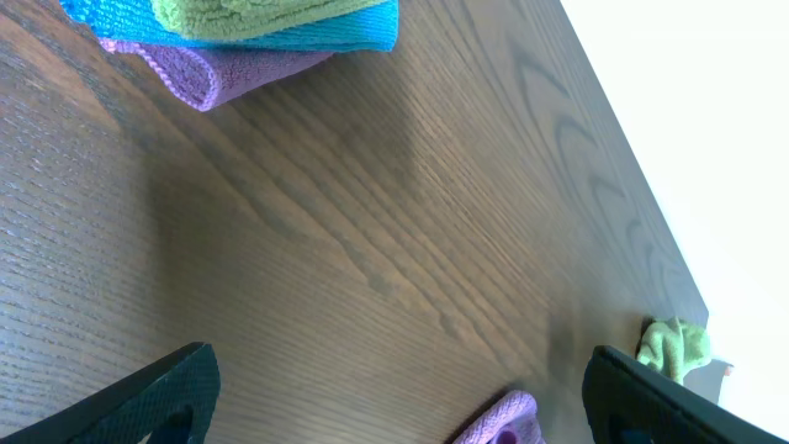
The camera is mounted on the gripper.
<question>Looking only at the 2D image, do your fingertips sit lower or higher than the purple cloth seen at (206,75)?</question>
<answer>The fingertips are lower in the 2D image.</answer>
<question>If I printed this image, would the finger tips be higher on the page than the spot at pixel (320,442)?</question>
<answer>Yes.</answer>
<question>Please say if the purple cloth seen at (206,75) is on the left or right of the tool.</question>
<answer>Looks like left.</answer>
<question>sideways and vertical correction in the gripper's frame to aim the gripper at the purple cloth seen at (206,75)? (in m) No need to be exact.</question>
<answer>You'd move 0.08 m to the left and 0.05 m up.</answer>
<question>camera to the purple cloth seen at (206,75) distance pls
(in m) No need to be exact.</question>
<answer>Somewhere near 0.17 m.</answer>
